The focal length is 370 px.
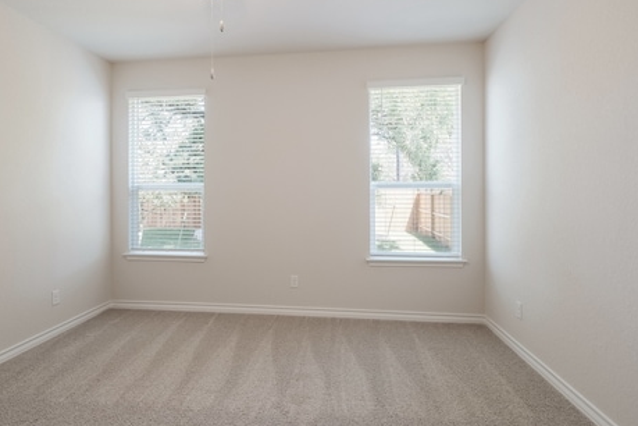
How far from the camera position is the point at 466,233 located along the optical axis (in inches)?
138

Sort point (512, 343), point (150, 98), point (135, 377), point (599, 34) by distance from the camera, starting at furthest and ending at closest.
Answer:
point (150, 98), point (512, 343), point (135, 377), point (599, 34)

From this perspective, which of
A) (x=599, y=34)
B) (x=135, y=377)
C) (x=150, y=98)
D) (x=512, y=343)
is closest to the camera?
(x=599, y=34)

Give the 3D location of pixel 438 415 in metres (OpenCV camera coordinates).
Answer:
(0.62, 1.07, 2.10)

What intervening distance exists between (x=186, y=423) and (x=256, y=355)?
84 centimetres

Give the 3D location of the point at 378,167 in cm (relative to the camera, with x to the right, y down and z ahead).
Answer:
(55, -44, 352)

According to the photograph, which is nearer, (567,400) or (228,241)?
(567,400)

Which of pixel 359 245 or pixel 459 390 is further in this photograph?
pixel 359 245

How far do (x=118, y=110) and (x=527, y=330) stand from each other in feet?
13.4

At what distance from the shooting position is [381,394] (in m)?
2.28

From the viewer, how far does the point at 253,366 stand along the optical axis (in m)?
2.55

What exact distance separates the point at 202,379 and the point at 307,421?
2.55 ft

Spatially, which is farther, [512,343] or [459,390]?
[512,343]

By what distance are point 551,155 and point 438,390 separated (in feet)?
5.25

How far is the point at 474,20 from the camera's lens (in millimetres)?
2915

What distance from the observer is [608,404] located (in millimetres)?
1999

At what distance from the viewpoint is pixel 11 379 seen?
2236mm

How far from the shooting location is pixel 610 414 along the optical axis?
6.50 feet

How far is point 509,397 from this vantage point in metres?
2.30

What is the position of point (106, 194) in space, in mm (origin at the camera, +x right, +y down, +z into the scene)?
(-2190, -196, 3556)

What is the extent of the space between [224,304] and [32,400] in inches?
68.9

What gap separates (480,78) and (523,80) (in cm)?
73

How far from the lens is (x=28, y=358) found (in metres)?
2.53
